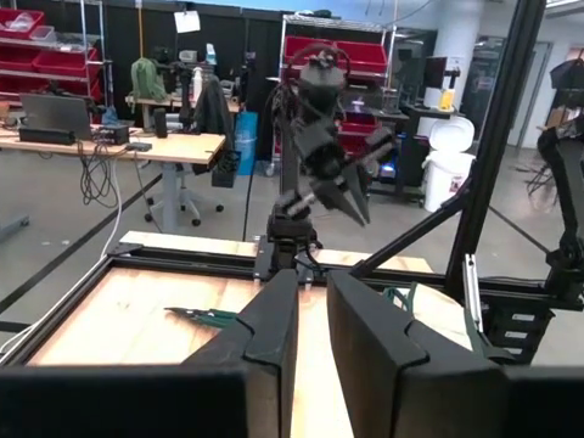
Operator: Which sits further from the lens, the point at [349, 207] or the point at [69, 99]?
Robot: The point at [69, 99]
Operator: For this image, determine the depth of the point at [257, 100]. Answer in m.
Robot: Approximately 4.88 meters
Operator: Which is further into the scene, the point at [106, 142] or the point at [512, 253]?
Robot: The point at [512, 253]
